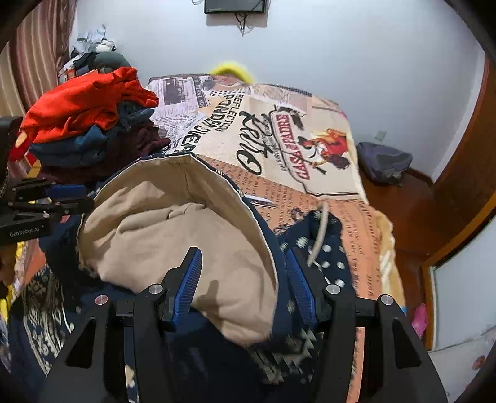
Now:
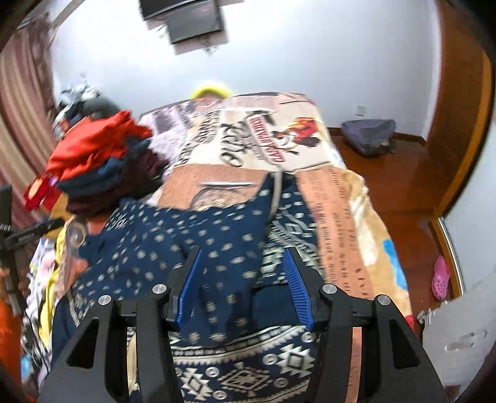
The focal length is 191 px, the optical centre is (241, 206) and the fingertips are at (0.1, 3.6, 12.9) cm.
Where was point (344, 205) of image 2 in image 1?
[376, 263]
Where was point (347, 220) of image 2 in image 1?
[377, 284]
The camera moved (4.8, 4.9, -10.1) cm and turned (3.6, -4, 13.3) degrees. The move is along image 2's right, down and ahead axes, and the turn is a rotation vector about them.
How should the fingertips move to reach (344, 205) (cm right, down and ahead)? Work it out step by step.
Same point in image 1: (376, 263)
Lens distortion: too large to triangulate
Depth by eye ≈ 30.3 cm
Right of the camera ≈ 18.1 cm
Down from the camera ≈ -0.2 cm
From the fingertips = (right, down, depth) - fingertips = (18.1, -0.2, 30.3) - (0.1, 3.6, 12.9) = (18.0, -3.8, 17.4) cm
If I closed now, would that point be between the fingertips? no
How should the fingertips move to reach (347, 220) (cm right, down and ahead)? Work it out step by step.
Same point in image 1: (377, 284)
Lens distortion: too large to triangulate
Depth by eye ≈ 27.9 cm
Right of the camera ≈ 17.4 cm
Down from the camera ≈ 2.4 cm
From the fingertips = (right, down, depth) - fingertips = (17.4, 2.4, 27.9) - (0.1, 3.6, 12.9) = (17.3, -1.2, 15.0) cm
If I closed now, would that point be between the fingertips? no
